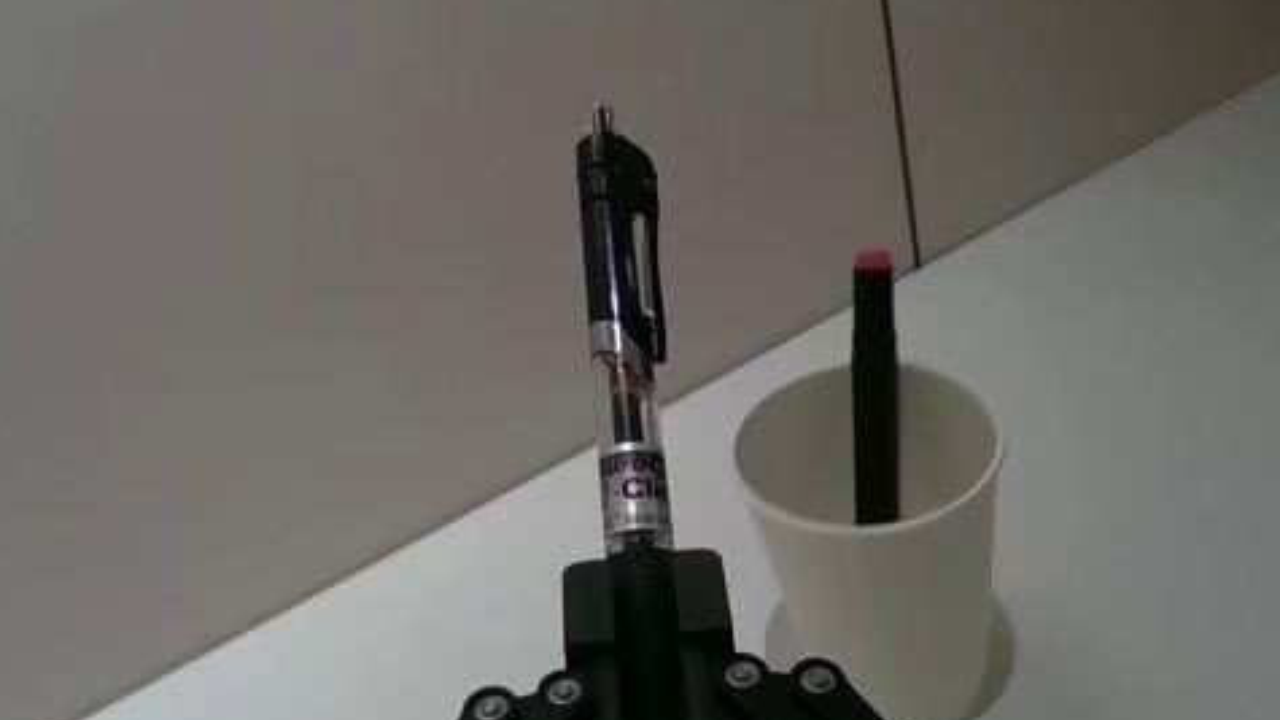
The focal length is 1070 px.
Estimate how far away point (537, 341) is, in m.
0.555
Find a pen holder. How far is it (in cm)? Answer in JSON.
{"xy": [890, 600], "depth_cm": 33.6}
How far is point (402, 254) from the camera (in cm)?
51.0
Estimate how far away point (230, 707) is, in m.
0.461
